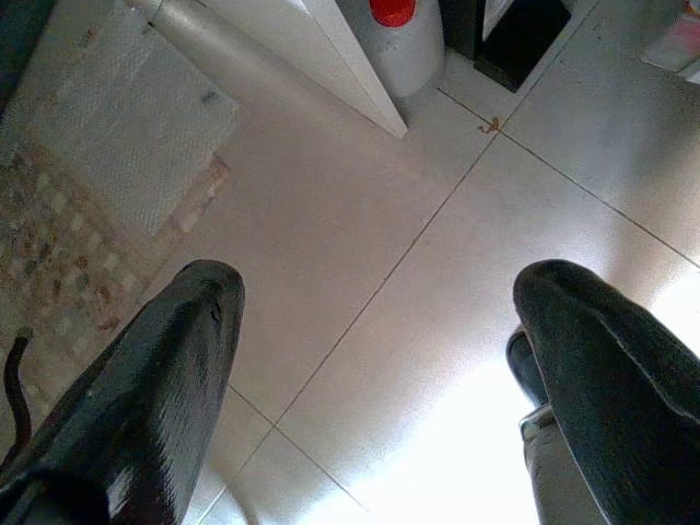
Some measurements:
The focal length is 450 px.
[request] Checking: how far is the surface at (x=497, y=500) from my camera right now?
[reply] approx. 63 cm
[request] Give me the depth of the surface at (x=430, y=254).
[reply] approx. 64 cm
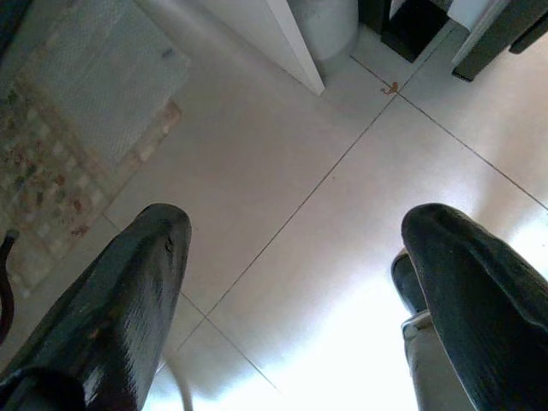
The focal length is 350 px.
[request] Checking: how far is the surface at (x=151, y=376) from my camera right now?
[reply] approx. 8 cm
[request] Give me the depth of the patterned rug at pixel (x=78, y=119).
[reply] approx. 76 cm
